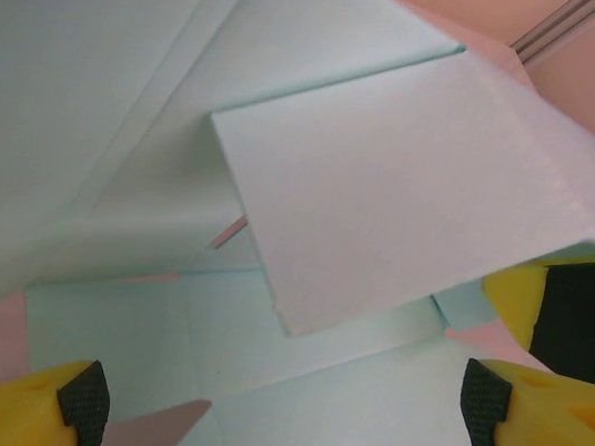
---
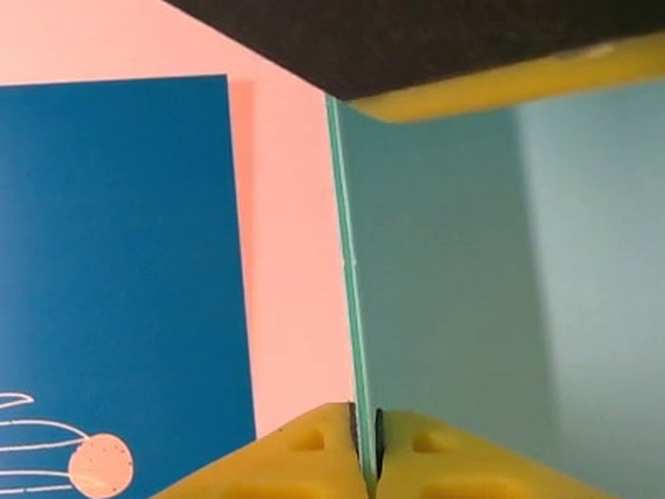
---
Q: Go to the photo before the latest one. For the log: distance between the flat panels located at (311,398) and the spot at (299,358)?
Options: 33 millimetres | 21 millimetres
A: 21 millimetres
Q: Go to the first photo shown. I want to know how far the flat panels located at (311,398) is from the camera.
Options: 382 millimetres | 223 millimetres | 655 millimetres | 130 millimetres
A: 223 millimetres
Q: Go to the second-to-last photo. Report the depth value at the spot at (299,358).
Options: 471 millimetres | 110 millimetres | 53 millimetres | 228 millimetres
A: 228 millimetres
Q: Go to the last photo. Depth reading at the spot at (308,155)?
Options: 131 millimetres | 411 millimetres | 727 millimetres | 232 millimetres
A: 411 millimetres
